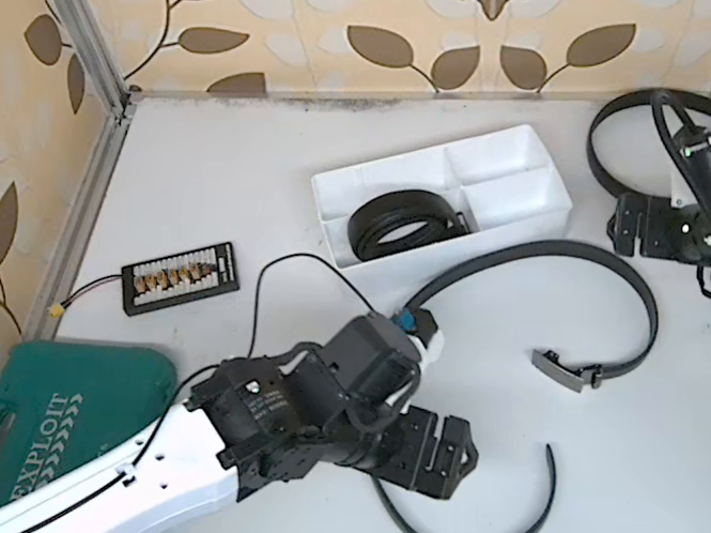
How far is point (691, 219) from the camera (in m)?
0.780
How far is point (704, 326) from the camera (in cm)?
98.1
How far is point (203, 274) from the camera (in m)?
1.010
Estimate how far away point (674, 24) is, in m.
1.158
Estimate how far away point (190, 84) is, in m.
1.255
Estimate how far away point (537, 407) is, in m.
0.936
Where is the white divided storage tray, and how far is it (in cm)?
(504, 180), 104.5 cm
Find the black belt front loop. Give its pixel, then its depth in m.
(374, 227), 0.952 m
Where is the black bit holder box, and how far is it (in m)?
(184, 276), 1.003 m
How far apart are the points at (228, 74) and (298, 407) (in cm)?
80.1
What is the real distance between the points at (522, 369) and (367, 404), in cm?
39.5
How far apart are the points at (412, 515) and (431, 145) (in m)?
0.467
